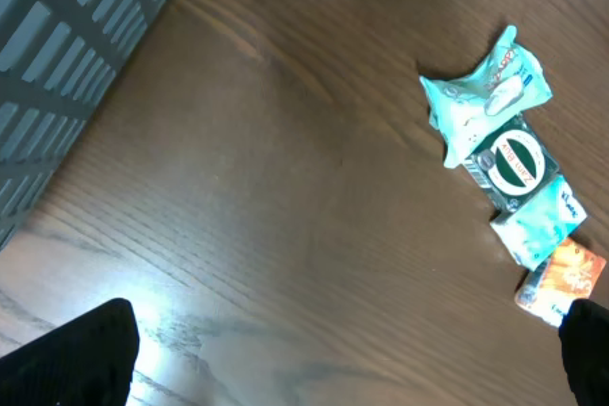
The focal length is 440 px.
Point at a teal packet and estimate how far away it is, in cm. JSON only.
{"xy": [475, 102], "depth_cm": 35.6}
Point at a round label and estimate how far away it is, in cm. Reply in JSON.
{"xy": [519, 169], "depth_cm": 37.6}
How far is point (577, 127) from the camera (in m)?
0.42
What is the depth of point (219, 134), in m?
0.34
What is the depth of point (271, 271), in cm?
35.1
